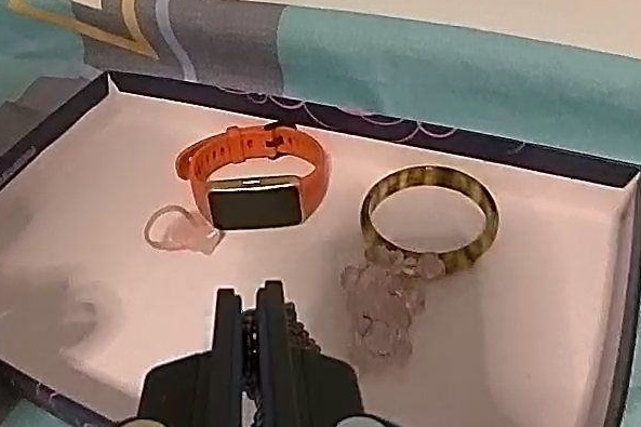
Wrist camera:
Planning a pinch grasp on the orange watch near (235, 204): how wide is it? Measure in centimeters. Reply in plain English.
About 6.5 centimeters across.
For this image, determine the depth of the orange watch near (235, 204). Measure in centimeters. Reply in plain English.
29.6 centimeters or so.
